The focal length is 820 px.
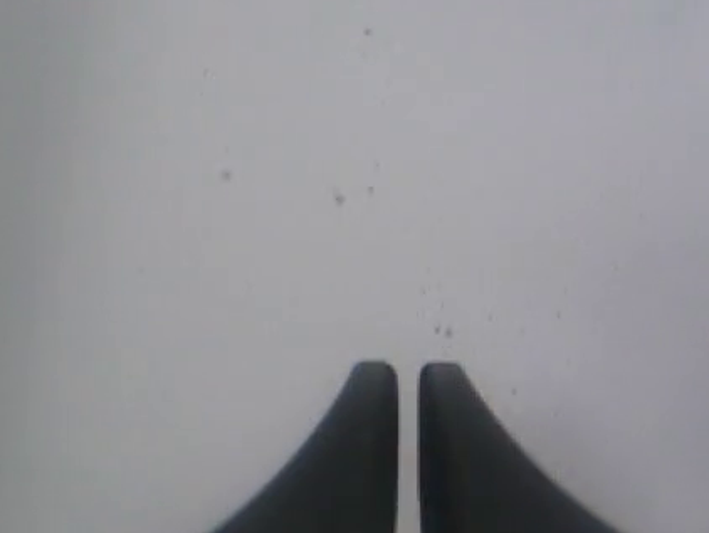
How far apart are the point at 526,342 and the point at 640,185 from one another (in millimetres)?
142

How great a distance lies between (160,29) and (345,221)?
0.603ft

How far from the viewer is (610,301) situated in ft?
1.96

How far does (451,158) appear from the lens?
1.935 feet

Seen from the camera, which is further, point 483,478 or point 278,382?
point 278,382

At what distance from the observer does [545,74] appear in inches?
22.93

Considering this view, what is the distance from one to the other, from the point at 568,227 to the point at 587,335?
0.08 m

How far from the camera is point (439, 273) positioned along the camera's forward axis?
0.59 metres

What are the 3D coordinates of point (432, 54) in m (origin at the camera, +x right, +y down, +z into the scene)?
(0.056, -0.151, 0.583)

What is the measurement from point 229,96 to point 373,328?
0.634 ft

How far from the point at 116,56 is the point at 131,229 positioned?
120 mm

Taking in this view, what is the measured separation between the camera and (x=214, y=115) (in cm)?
58.6

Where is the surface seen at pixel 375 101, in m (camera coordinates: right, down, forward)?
(0.015, -0.118, 0.586)

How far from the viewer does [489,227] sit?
1.945 feet

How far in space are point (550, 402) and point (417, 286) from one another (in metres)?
0.13

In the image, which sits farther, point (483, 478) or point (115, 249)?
point (115, 249)

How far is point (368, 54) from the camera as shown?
58.3 centimetres

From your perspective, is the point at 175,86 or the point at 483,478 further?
the point at 175,86

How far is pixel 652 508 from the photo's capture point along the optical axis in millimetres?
607

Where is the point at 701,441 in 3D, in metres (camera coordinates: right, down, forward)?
(0.257, 0.129, 0.605)

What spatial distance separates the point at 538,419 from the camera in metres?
0.60
